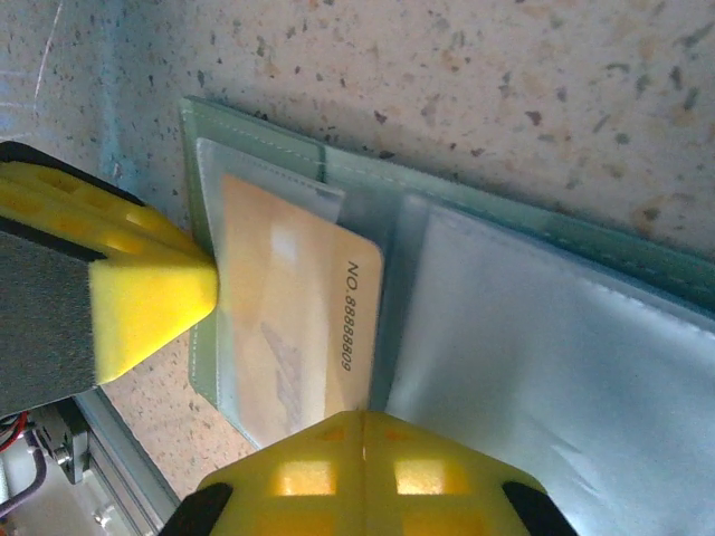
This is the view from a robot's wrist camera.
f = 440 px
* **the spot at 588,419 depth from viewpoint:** 0.069 meters.
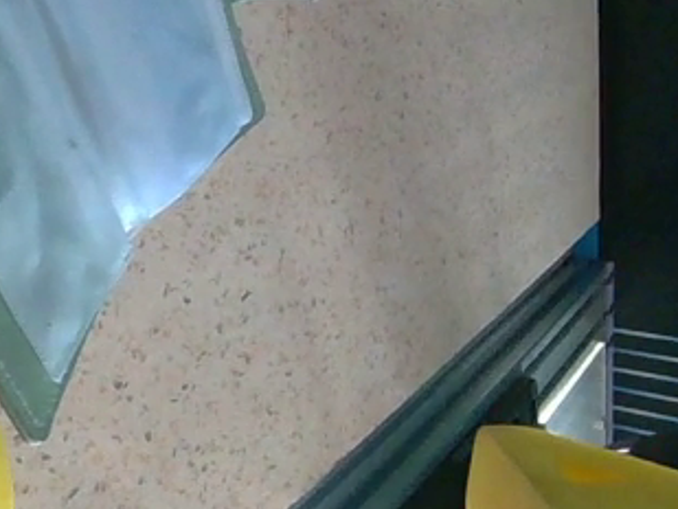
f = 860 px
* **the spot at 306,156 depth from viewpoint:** 0.347 meters.
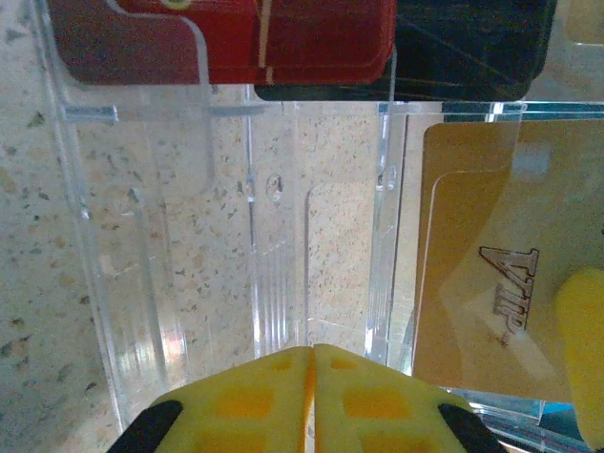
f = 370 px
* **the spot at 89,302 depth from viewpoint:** 0.078 meters.
